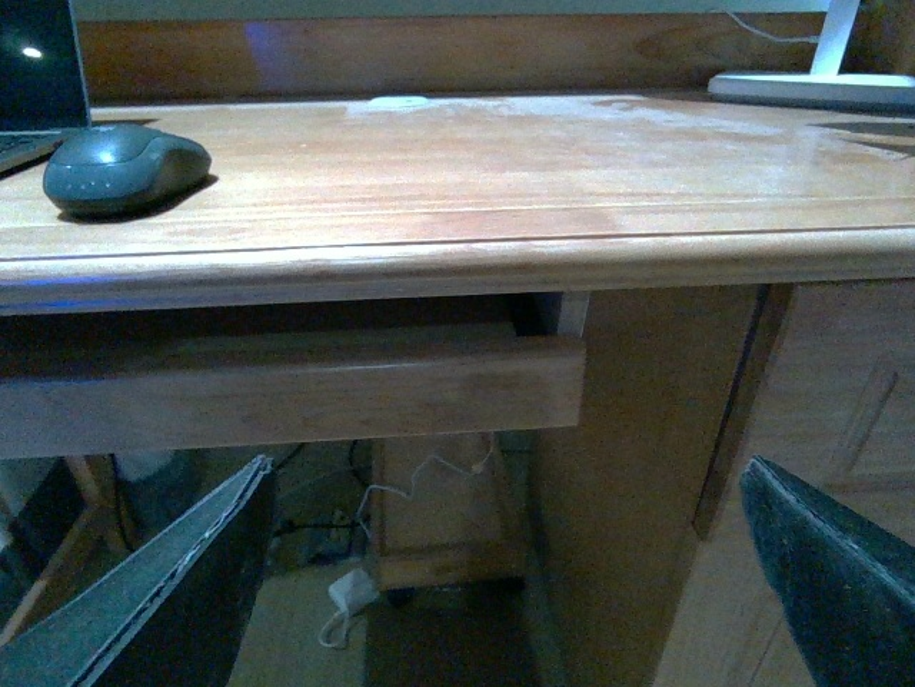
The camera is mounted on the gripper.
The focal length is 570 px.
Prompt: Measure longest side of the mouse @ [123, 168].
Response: roughly 8.5 cm

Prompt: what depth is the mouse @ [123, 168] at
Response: roughly 27.5 cm

